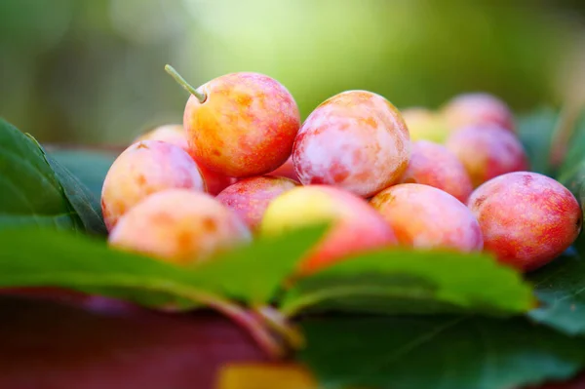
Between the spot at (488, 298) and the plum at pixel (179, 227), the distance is 0.09 metres.
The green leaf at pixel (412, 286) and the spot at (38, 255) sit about 0.10 metres from each other.
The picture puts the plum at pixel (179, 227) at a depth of 0.23 metres.
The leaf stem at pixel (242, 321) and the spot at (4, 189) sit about 0.08 metres from each other.
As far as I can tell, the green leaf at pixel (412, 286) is 0.22 metres from the camera.
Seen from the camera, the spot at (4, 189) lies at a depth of 0.25 metres.
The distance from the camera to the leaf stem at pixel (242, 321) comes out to 0.23 metres.
